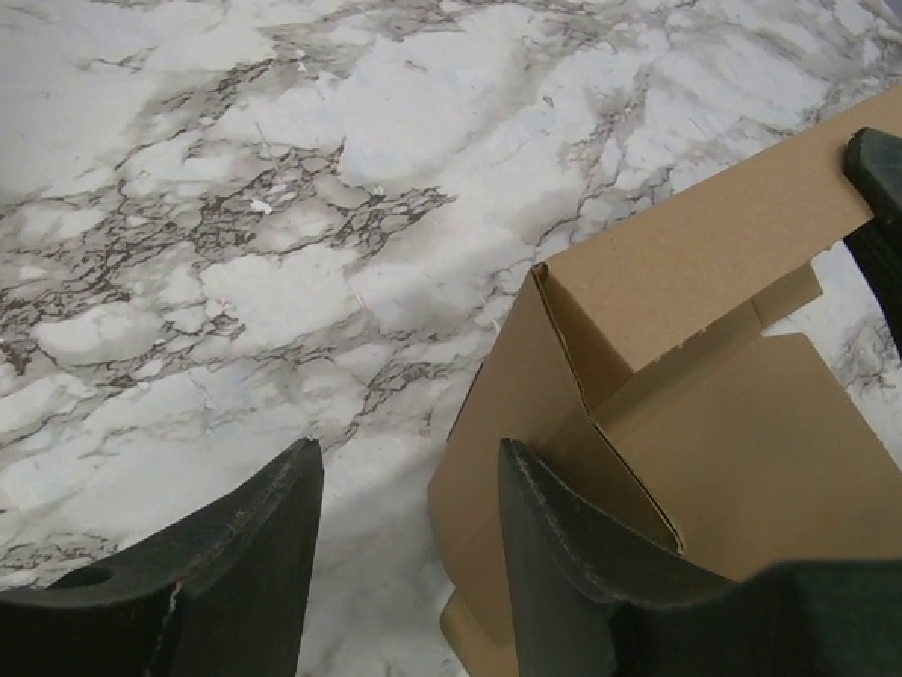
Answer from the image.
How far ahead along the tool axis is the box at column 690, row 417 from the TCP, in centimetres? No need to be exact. 10 cm or so.
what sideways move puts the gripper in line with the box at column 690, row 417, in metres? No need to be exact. 0.13 m to the right, more or less.
